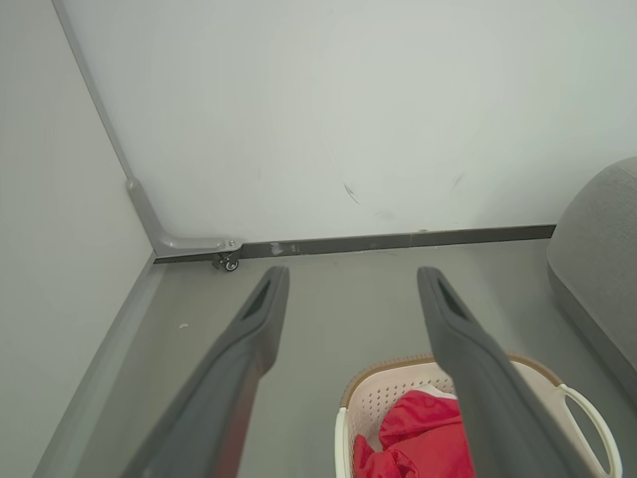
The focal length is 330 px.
Operator: What's the straight distance from the clothing at 423,431 over to the basket at 373,399? No need to be exact.
Robot: 8 centimetres.
Operator: camera to the clothing at 423,431 distance pls
No need to be exact.
Robot: 42 centimetres.
Operator: Say the depth of the basket at 373,399. No need to be exact.
Robot: 45 centimetres.
